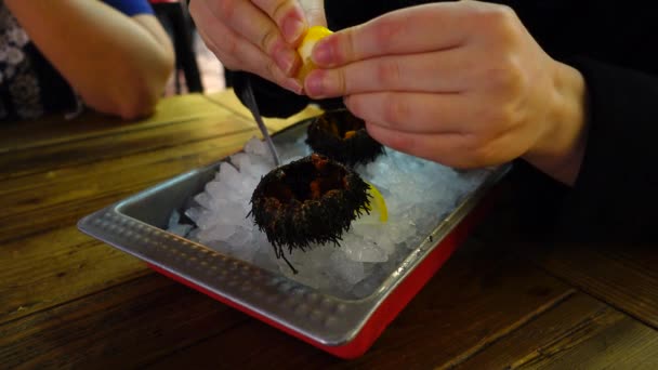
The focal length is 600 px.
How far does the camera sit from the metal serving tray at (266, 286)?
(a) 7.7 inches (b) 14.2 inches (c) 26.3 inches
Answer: b
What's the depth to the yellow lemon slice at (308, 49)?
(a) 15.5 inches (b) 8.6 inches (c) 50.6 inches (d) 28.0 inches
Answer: a
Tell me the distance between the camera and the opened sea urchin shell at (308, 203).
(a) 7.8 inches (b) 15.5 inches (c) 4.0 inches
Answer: b
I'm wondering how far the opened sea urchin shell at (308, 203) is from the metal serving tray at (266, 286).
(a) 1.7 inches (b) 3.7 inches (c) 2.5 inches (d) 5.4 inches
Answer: c
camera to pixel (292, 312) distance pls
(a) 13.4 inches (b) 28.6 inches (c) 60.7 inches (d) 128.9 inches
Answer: a
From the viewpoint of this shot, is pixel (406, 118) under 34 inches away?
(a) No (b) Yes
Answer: b
